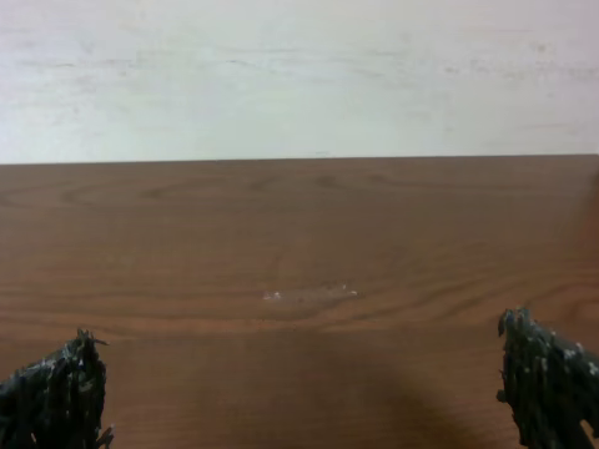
hey which is further back, point (36, 57) or point (55, 318)
Tell me briefly. Farther: point (36, 57)
the depth at point (0, 213), in m? Tell me briefly. Roughly 0.46 m from the viewpoint.
Distance of point (157, 121) from the lens, in m? Tell me briefly. It's 0.57 m away.
Need the closer of point (230, 402) and point (65, 182) to the camera. Tell me briefly. Point (230, 402), by the look of it.
What's the range from the camera to point (267, 408), in m? Tell me briefly. That's 0.27 m.
Distance of point (267, 408) relative to point (36, 57), in m? Tell me briefly. 0.53 m
